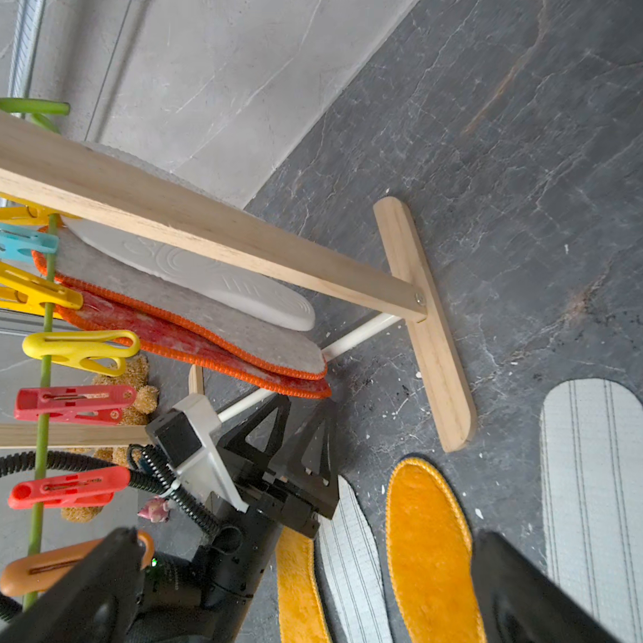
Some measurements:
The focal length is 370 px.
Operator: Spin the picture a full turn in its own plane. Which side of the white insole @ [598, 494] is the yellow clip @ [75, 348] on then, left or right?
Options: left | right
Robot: left
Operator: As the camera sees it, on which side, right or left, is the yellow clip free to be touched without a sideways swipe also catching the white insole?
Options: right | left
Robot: left
